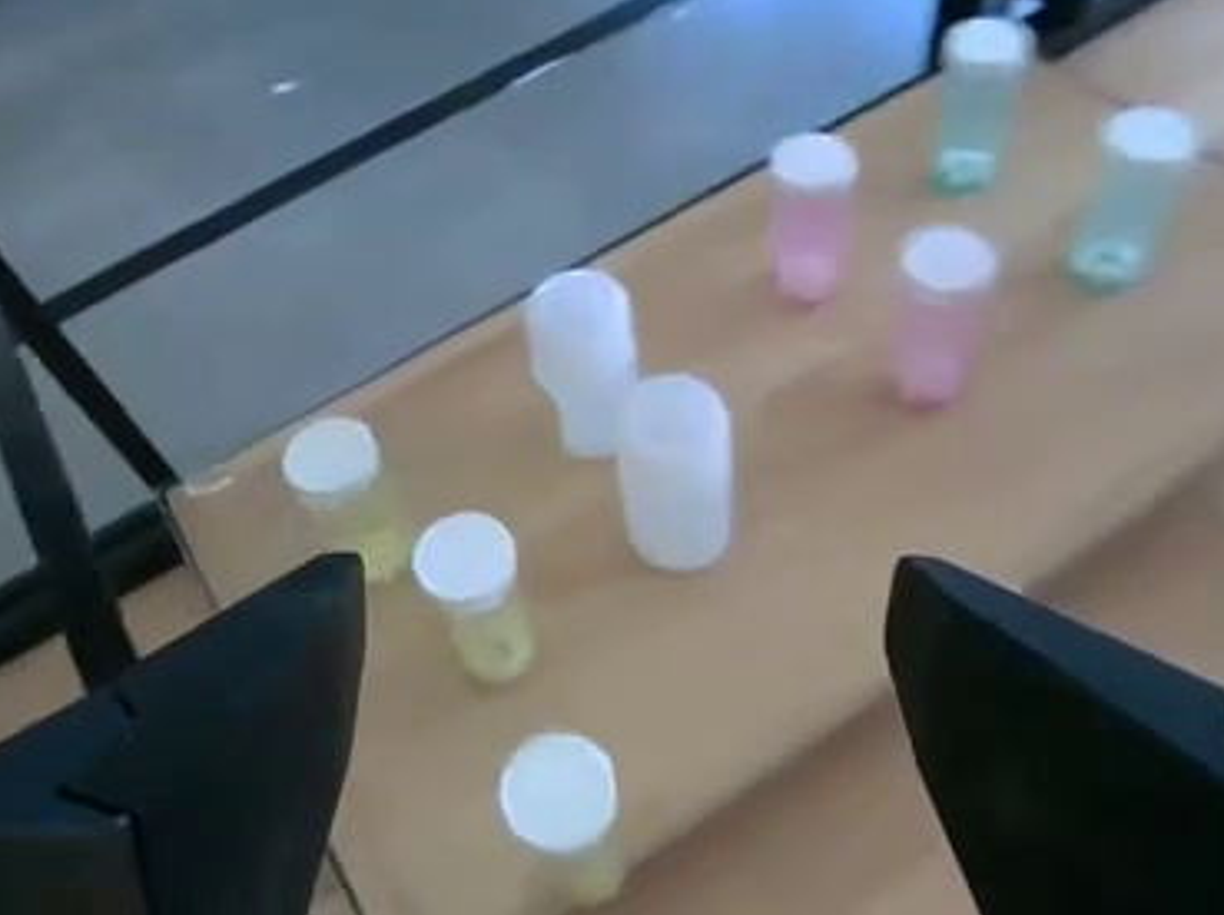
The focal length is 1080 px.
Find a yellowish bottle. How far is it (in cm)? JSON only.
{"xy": [330, 459], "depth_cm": 31.0}
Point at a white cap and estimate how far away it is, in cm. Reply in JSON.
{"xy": [558, 793], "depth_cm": 24.2}
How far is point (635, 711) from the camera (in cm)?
31.4
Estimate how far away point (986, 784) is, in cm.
8.7
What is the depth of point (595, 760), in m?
0.246
